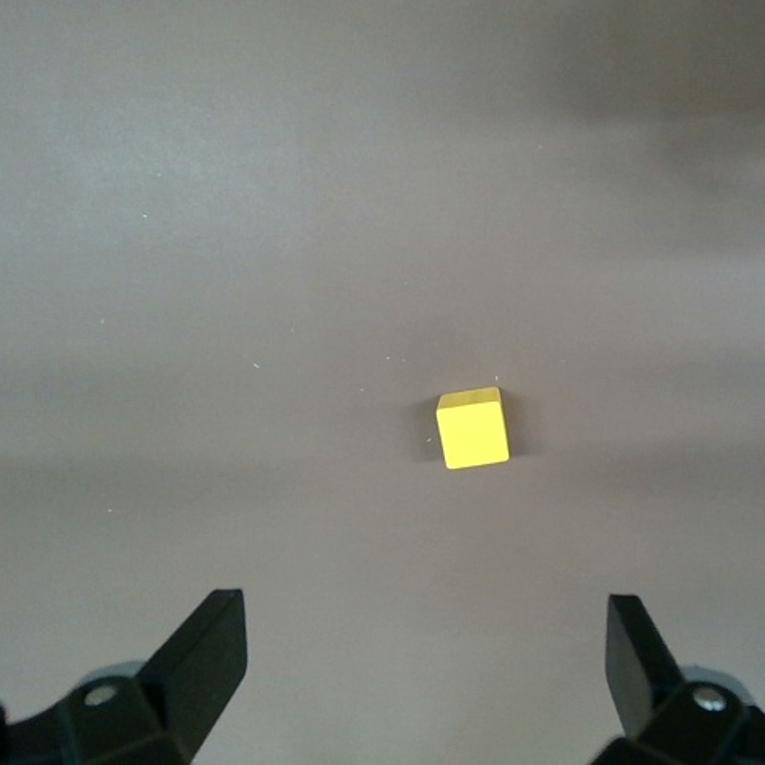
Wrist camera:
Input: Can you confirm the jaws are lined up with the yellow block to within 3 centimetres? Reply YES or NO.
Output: YES
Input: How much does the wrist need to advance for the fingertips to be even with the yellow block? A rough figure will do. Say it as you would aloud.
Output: thirty centimetres
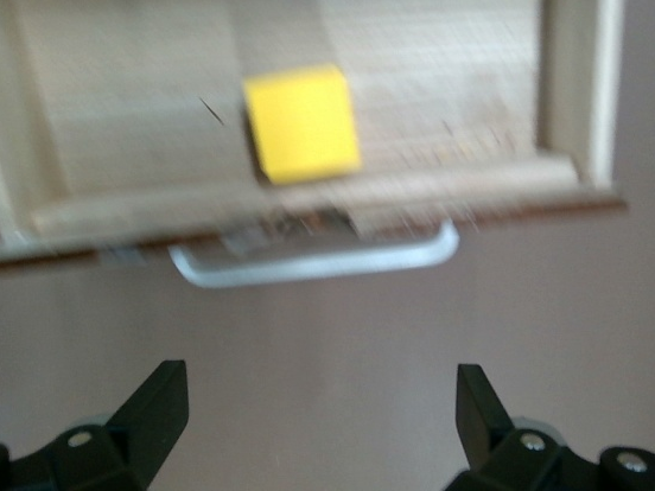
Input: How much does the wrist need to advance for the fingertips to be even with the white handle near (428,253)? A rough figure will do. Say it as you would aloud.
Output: twelve centimetres
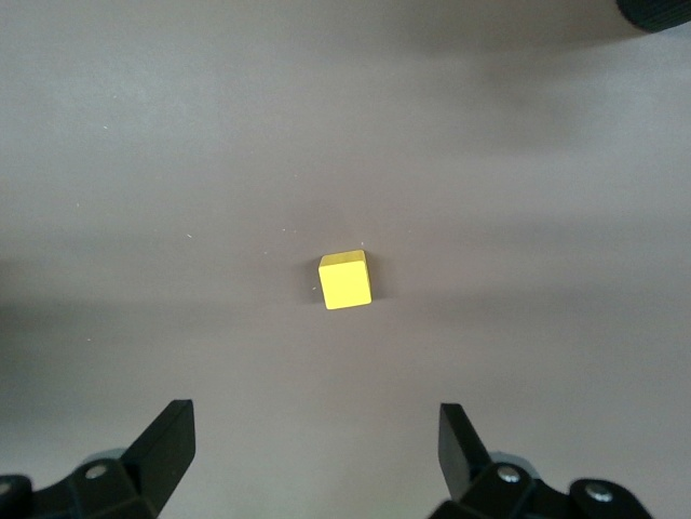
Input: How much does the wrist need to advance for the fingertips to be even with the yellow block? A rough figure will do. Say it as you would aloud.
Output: twenty-eight centimetres
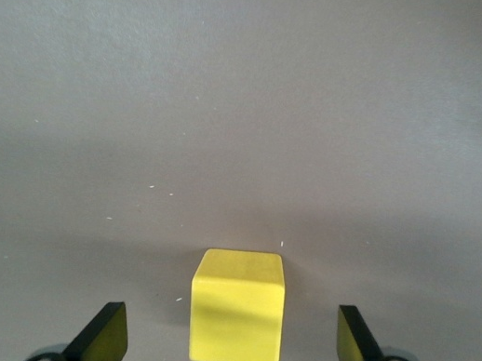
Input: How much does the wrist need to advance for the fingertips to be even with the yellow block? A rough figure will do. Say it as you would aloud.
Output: two centimetres
